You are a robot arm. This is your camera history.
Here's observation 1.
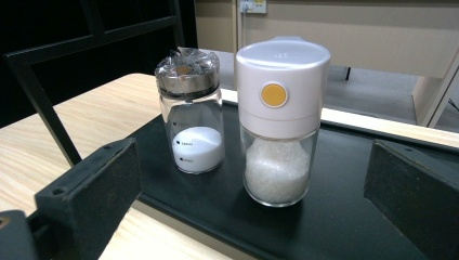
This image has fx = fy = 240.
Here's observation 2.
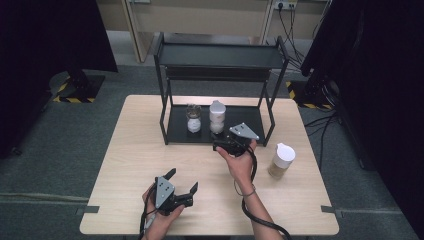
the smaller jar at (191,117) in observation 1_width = 55 millimeters
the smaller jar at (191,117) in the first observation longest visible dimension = 127 millimeters
